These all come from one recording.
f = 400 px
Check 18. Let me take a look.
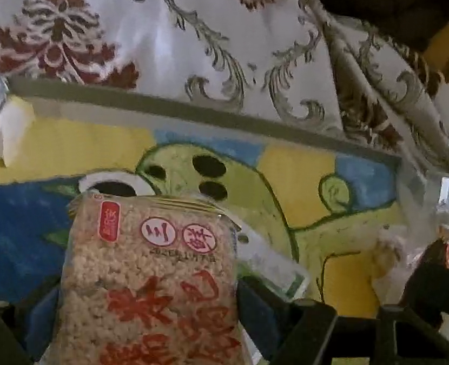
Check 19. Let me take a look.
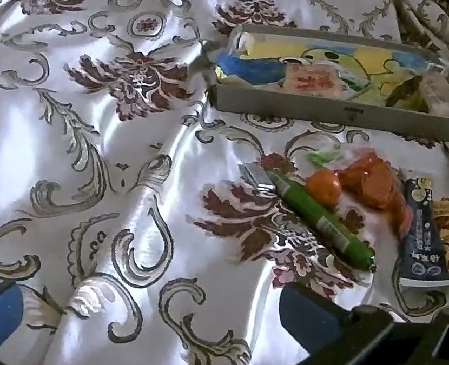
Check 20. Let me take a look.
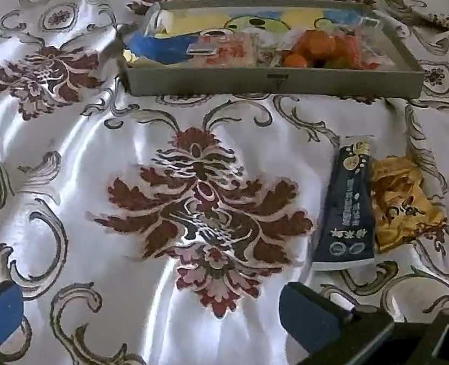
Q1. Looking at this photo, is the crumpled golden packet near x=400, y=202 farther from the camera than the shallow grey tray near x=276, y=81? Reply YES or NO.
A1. NO

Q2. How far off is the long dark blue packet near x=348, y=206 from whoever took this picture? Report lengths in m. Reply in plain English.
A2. I'd estimate 0.317 m.

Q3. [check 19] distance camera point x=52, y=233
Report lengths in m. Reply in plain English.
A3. Roughly 0.262 m.

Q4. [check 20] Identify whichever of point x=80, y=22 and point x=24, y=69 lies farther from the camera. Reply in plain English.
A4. It would be point x=80, y=22.

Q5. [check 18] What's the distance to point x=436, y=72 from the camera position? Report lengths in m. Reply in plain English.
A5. 0.441 m from the camera.

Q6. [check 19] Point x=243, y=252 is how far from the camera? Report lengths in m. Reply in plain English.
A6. Close to 0.284 m.

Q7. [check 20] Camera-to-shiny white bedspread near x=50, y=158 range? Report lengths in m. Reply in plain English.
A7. 0.266 m.

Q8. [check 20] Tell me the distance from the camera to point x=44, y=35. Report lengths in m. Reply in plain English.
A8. It's roughly 0.506 m from the lens.

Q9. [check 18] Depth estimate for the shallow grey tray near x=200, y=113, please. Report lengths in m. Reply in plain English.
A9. Estimated at 0.301 m.

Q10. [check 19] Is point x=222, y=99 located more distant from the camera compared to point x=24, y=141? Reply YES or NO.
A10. YES

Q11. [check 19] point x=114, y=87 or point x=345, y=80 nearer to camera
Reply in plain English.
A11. Point x=114, y=87, by the look of it.

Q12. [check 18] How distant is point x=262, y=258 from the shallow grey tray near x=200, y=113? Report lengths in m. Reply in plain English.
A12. Best guess: 0.122 m.

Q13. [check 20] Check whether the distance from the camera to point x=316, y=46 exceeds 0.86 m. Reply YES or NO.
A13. NO

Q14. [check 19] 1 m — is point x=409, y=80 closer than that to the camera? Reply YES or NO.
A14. YES

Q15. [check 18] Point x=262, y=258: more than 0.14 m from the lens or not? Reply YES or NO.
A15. YES

